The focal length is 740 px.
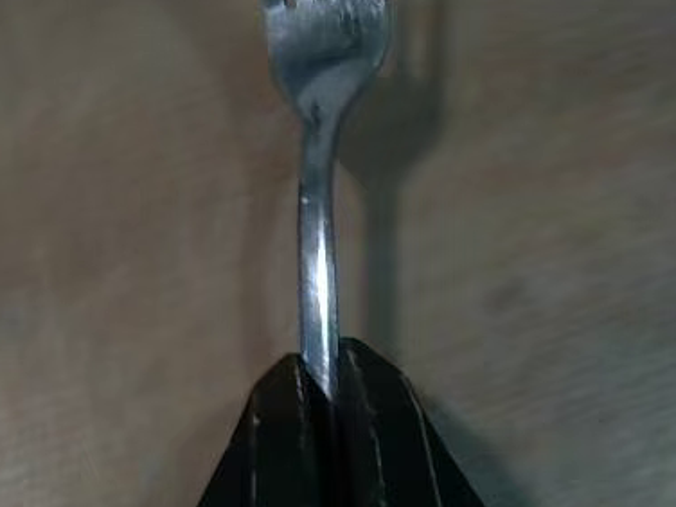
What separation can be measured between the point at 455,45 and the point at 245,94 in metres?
0.04

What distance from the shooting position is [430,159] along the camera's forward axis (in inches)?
5.25

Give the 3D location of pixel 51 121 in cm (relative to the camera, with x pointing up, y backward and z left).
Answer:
(2.7, -14.3, 5.7)

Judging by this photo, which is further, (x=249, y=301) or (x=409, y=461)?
(x=249, y=301)

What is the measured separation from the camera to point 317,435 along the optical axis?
8.5 centimetres

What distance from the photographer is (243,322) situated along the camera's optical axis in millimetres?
126

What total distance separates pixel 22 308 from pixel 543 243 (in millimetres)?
92

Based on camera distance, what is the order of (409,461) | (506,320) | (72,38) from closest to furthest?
(409,461), (506,320), (72,38)

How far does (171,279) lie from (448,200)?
0.05 metres

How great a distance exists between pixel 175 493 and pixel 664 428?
0.248 feet

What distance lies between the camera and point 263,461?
7.7cm

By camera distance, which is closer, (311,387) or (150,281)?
(311,387)

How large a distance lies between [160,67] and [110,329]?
2.15 inches

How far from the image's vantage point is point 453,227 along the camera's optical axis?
0.420 ft

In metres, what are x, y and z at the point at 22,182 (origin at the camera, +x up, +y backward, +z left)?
(0.014, -0.138, 0.061)

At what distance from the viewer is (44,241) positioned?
0.13 m

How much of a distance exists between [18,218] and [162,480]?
0.06 meters

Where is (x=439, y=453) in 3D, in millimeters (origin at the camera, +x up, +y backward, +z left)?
(-21, -79, -11)

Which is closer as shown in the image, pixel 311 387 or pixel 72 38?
pixel 311 387

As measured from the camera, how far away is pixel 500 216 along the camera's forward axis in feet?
0.42

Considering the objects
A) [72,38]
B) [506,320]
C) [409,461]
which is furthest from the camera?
[72,38]

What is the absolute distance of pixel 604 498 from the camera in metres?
0.11

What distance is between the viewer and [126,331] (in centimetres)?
12.6
